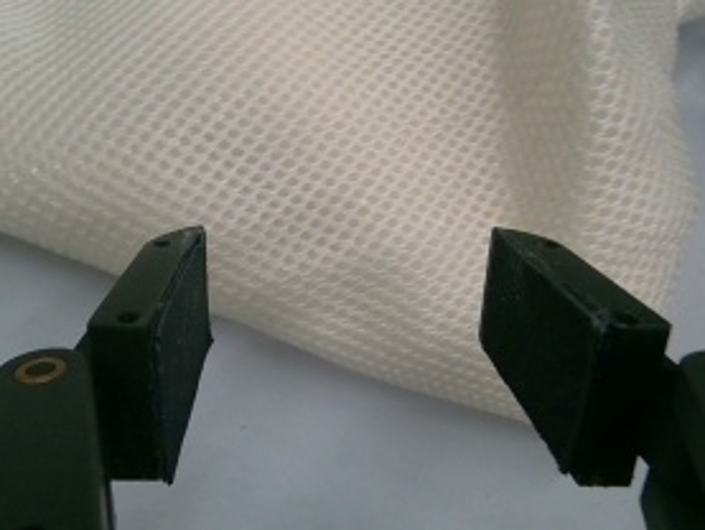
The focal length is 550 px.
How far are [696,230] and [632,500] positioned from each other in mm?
139

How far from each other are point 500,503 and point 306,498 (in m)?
0.067

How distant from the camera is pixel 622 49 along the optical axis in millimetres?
162

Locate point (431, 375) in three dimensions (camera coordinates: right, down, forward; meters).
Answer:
(0.024, 0.034, 0.173)

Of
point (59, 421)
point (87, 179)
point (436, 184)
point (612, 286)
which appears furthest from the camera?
point (436, 184)

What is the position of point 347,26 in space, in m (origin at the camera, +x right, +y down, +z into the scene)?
(-0.002, -0.080, 0.186)

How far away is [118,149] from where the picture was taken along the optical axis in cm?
14.5

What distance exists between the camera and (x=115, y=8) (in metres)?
0.168

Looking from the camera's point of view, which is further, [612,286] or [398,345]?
[398,345]

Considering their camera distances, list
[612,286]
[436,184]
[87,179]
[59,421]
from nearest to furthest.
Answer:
[59,421] < [612,286] < [87,179] < [436,184]

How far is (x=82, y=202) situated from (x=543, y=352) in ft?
0.394

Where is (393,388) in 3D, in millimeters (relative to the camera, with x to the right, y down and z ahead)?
(13, 41, 187)

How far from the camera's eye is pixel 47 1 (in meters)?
0.171

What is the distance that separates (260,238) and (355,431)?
7.0 centimetres

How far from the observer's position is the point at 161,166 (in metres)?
0.147

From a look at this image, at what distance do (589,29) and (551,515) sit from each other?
155mm

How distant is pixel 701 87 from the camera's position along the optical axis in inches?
13.20

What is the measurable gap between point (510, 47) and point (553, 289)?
123 mm

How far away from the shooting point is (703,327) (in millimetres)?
260

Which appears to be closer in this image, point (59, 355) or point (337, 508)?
point (59, 355)

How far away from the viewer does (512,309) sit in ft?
0.319

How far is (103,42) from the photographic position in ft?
0.522

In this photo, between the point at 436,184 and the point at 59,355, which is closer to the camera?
the point at 59,355
